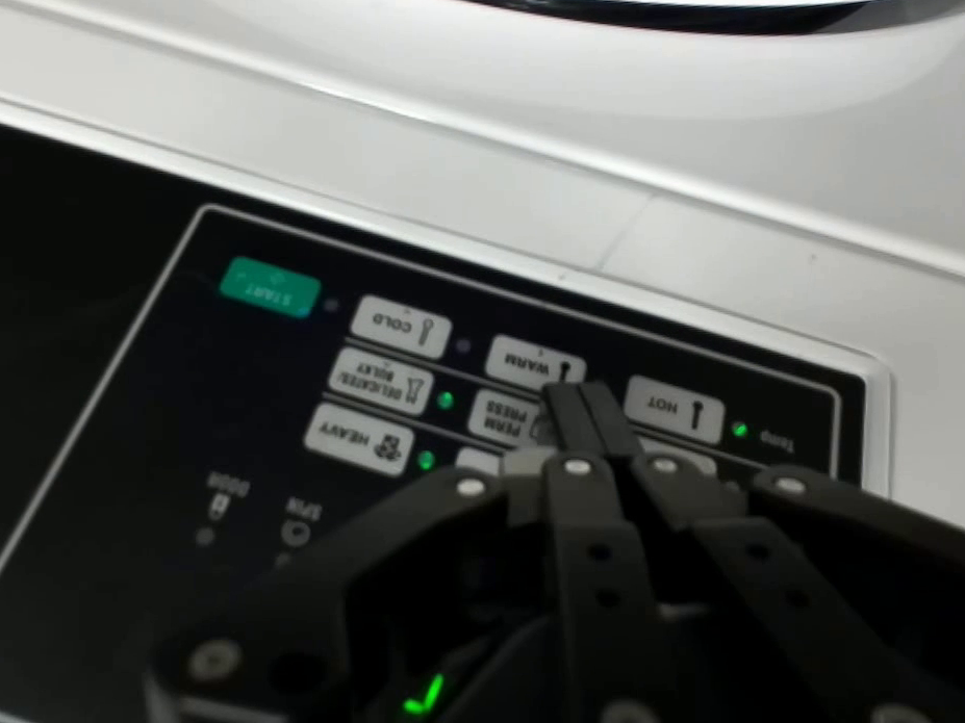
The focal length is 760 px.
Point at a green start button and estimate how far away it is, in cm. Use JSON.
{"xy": [269, 287], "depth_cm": 19.2}
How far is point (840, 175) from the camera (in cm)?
24.0
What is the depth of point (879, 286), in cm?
21.2
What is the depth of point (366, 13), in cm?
26.5
